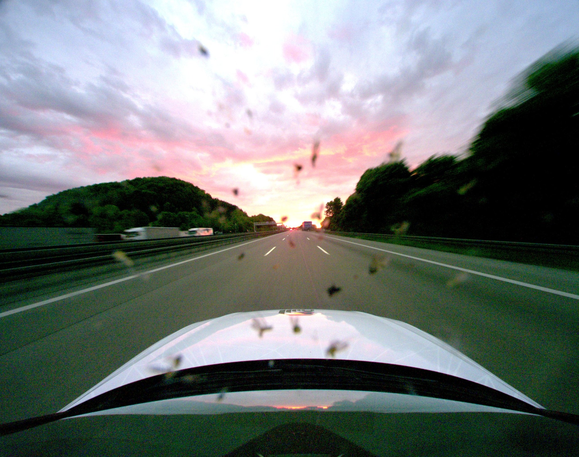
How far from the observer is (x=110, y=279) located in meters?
7.69

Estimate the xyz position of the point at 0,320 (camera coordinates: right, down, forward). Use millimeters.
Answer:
(-5558, 1743, 4113)

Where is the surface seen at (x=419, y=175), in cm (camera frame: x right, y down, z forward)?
(1842, -743, 3174)

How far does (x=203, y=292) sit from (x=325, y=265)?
509cm

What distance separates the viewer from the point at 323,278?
22.4ft

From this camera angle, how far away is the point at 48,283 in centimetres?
722

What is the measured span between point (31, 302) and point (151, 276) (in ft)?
9.41

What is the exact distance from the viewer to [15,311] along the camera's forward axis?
4.59 meters

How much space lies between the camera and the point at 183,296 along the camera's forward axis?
5.28 meters

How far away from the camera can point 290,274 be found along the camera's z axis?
7.53 metres

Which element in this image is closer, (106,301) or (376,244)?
(106,301)

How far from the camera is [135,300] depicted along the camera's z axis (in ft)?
16.5

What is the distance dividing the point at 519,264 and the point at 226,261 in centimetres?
1245

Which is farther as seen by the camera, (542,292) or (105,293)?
(105,293)

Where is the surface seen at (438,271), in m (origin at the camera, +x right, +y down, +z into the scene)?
(4.90, 1.49, 7.34)

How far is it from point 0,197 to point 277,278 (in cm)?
3468

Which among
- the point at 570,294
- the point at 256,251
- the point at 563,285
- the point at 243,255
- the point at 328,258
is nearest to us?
the point at 570,294

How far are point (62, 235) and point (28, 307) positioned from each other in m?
37.1

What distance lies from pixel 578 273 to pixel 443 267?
3298 millimetres

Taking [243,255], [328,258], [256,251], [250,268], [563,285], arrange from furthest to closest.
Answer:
[256,251]
[243,255]
[328,258]
[250,268]
[563,285]

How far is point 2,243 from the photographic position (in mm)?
22761

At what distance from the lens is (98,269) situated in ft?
31.7

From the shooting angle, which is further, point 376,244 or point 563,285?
point 376,244
